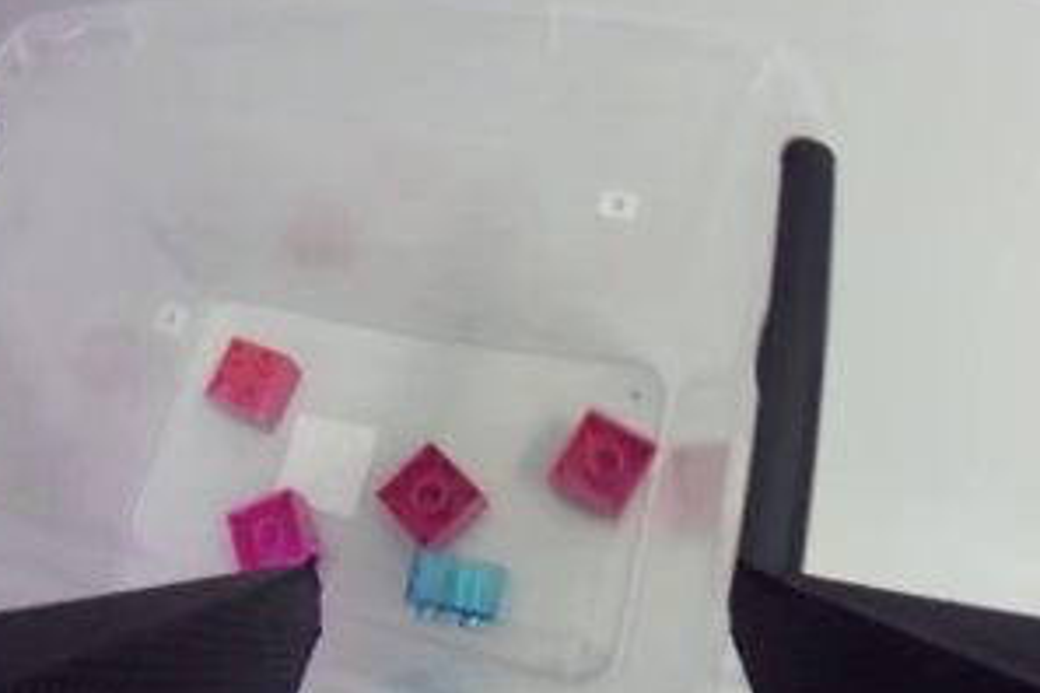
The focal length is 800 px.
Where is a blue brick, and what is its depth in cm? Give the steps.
Position in the image: (463, 589)
Opposite edges: (407, 577), (505, 603)
Apparent span = √((505 - 407)² + (603 - 577)²) = 101 px
Real span ≈ 3.5 cm
Depth = focal length × real span / apparent span = 800 × 3.5 / 101 = 27.7 cm
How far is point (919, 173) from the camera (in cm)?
37.1
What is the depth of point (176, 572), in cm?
32.8
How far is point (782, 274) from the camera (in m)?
0.16
